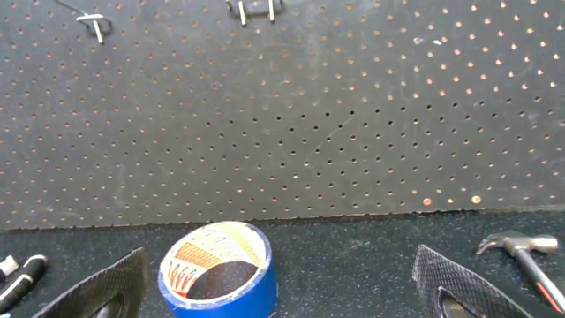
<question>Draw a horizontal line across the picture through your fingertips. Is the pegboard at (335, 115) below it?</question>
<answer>No.</answer>
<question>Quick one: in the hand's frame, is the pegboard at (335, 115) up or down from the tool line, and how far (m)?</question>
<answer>In the tool frame, the vertical correction needed to align with the pegboard at (335, 115) is 0.027 metres down.</answer>
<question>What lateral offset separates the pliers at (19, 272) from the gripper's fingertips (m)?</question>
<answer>The lateral move that lines the hand up with the pliers at (19, 272) is 0.278 metres left.</answer>
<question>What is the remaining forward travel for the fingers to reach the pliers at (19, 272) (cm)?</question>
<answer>For the fingertips to be even with the pliers at (19, 272), the arm must advance 13.3 centimetres.</answer>
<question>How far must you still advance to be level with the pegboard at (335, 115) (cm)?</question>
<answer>The forward offset of the pegboard at (335, 115) from the gripper's fingertips along the gripper's axis is 21.7 centimetres.</answer>
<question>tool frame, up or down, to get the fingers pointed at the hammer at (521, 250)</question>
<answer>In the tool frame, pointing straight at the hammer at (521, 250) requires the gripper to move down.</answer>
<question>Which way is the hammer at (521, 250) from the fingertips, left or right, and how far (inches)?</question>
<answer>Taken left-right from the claw, the hammer at (521, 250) is located 8.3 inches right.</answer>
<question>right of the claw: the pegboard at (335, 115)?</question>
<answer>yes</answer>
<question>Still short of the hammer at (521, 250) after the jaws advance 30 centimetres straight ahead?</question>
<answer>no</answer>
